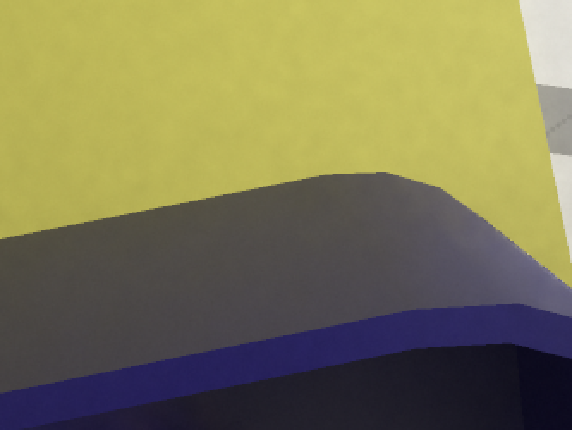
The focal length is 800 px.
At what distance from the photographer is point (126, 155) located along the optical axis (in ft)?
0.311

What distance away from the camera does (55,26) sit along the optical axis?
0.298 feet

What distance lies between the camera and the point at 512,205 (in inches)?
3.93

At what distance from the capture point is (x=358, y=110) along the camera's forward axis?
0.096 m

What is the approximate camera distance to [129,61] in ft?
0.302

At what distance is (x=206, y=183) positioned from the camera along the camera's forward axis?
0.096 m

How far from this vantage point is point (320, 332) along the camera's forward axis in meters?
0.052

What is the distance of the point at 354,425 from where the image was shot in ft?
0.336

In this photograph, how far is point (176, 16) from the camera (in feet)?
0.300
